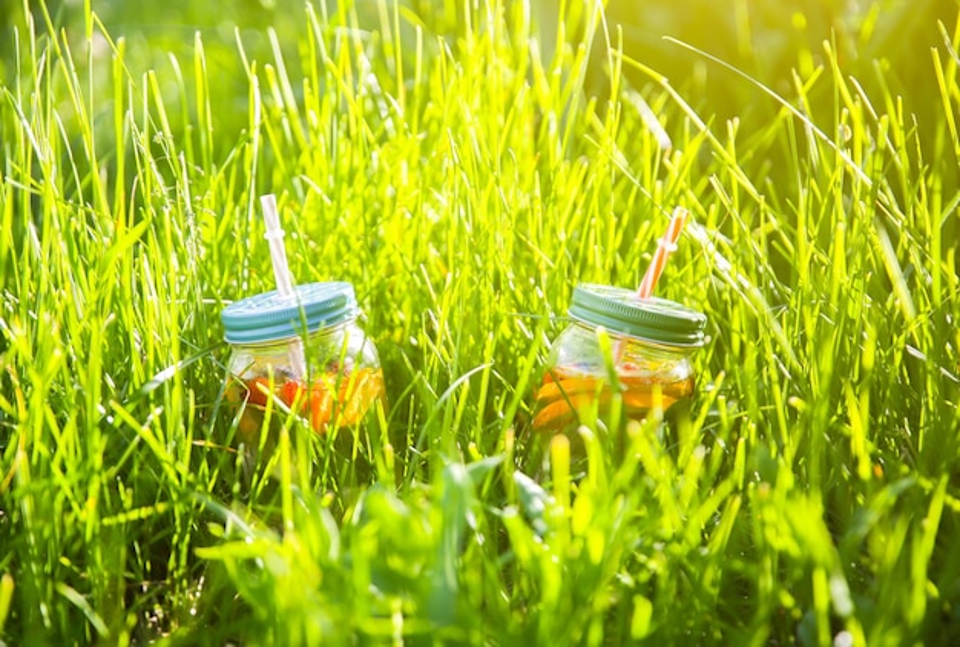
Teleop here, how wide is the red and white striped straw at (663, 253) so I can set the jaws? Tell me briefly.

About 7 millimetres, judging by the image.

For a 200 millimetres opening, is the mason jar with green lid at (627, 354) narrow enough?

Yes.

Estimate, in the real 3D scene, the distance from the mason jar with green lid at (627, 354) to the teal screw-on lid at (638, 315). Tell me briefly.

Somewhere around 38 millimetres.

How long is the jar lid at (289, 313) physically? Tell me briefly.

Best guess, 70 millimetres.

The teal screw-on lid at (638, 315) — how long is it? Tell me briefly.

Looks like 70 millimetres.

